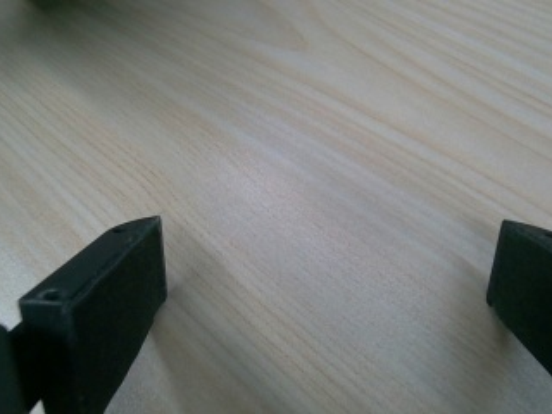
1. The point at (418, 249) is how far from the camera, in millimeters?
About 105 millimeters from the camera.
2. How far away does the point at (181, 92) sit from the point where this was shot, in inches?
It's roughly 5.4 inches from the lens.
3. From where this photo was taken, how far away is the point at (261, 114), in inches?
It's about 5.1 inches away.
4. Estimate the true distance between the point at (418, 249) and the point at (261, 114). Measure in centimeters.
~6.8 centimeters
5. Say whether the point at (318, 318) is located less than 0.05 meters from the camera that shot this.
No
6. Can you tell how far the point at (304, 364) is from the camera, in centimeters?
Somewhere near 9.2 centimeters.
